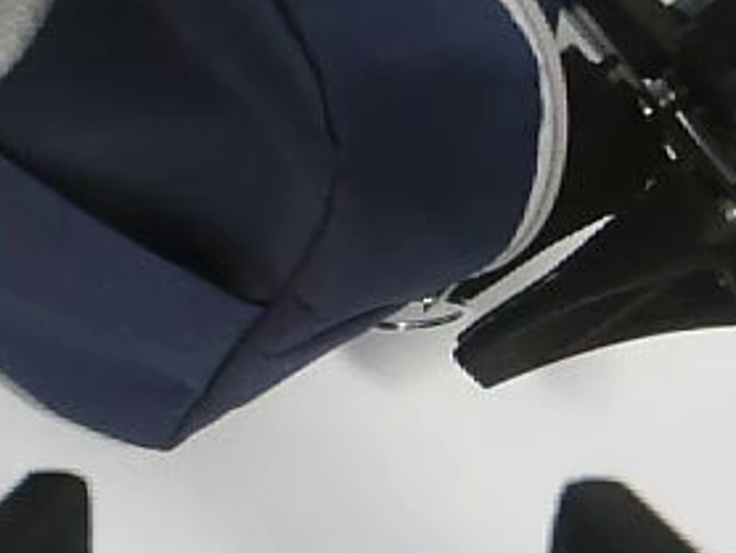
- For pixel (x=546, y=437) and pixel (x=724, y=226), whose distance to the camera is larger? Reply in plain English.
- For pixel (x=546, y=437) versus pixel (x=724, y=226), the deeper object is pixel (x=546, y=437).
- Let me know the depth of pixel (x=6, y=51). Reply in plain English.
- The photo places pixel (x=6, y=51) at a depth of 7.9 inches.
- Are the camera and pixel (x=536, y=101) less than 16 inches apart? Answer yes or no.
- Yes.
